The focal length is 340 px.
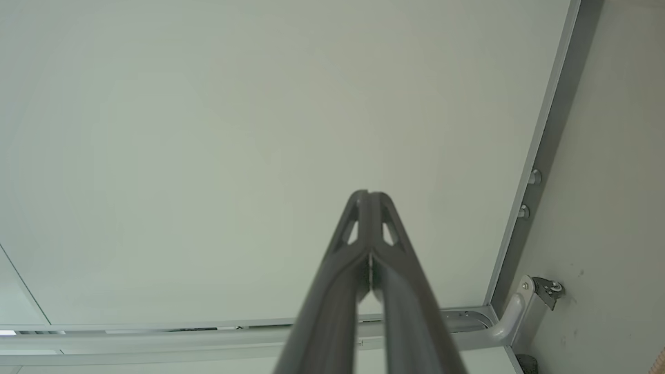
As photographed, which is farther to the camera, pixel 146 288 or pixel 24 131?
pixel 146 288

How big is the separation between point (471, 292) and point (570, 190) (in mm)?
377

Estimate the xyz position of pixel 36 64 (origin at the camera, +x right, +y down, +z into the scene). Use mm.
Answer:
(-486, -202, 565)

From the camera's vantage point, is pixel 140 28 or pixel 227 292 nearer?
pixel 140 28

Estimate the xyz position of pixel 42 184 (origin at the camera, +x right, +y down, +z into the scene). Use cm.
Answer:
(-55.8, -0.5, 67.6)

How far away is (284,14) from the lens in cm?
54.5

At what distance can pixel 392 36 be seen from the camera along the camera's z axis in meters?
0.563

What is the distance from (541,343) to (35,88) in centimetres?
115.3

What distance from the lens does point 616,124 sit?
1.761 feet

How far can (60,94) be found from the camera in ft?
1.939

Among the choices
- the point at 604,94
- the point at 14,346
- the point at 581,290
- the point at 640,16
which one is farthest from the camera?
the point at 14,346

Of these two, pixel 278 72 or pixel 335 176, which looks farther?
pixel 335 176

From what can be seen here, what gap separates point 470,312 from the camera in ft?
2.988

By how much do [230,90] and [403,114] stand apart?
1.040 ft

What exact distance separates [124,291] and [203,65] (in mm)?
585

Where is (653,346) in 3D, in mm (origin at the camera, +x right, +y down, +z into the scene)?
(495, 248, 477)

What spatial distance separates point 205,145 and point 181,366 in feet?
1.671

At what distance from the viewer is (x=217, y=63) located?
1.895ft

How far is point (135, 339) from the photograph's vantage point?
33.30 inches

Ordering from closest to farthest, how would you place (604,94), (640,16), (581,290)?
(640,16)
(604,94)
(581,290)

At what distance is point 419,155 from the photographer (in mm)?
681

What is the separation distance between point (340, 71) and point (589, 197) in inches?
20.80

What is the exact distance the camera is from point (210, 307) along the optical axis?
873 mm
